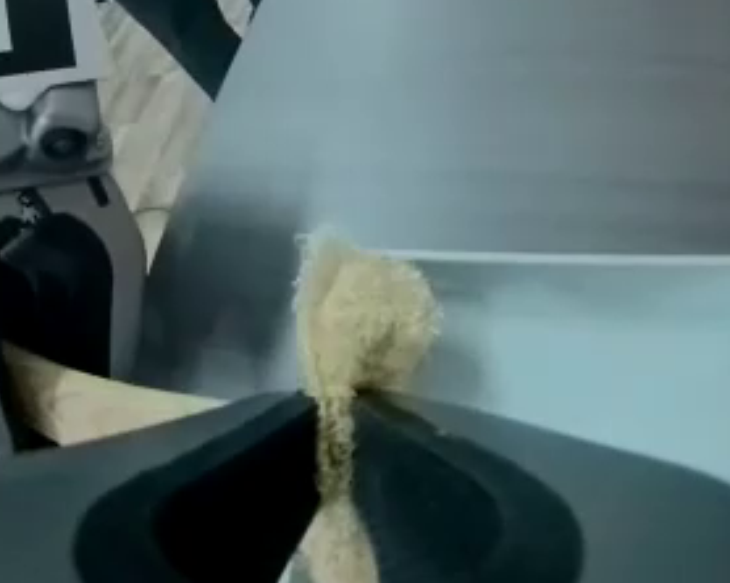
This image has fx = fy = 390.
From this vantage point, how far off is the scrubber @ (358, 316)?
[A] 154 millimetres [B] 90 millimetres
B
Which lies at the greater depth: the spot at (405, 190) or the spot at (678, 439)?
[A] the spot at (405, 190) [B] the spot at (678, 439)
A
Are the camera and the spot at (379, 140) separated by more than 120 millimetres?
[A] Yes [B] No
A
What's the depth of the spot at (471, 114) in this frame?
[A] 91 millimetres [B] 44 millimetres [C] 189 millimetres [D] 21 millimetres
C
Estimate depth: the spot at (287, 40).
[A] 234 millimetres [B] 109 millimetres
A
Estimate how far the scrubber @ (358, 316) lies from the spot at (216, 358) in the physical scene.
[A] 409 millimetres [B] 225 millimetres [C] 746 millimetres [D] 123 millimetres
D
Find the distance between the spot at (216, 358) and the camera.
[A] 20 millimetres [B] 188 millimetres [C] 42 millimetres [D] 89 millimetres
B
